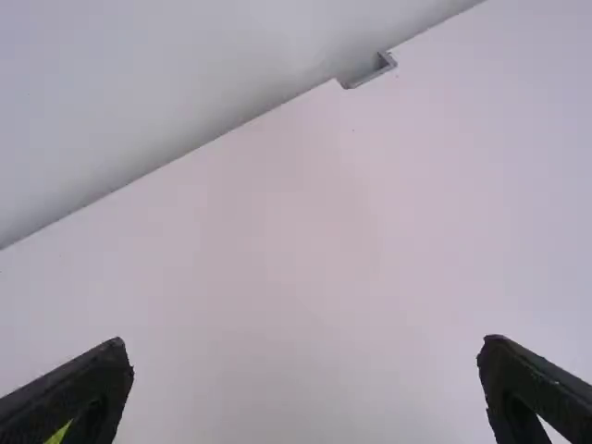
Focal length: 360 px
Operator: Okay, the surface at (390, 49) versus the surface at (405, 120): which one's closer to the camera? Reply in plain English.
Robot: That's the surface at (405, 120).
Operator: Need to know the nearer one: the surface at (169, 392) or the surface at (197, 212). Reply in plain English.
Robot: The surface at (169, 392), I think.
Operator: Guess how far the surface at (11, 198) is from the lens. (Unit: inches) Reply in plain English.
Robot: I'd estimate 16.1 in.
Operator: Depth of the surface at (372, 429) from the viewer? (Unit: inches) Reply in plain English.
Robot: That's 9.5 in.
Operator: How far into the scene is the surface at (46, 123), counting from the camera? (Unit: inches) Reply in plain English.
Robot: The camera is 14.3 in from the surface at (46, 123).
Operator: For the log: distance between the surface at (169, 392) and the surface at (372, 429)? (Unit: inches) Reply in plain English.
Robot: approx 6.3 in
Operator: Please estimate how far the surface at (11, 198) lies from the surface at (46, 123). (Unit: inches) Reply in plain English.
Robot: 4.4 in or so.
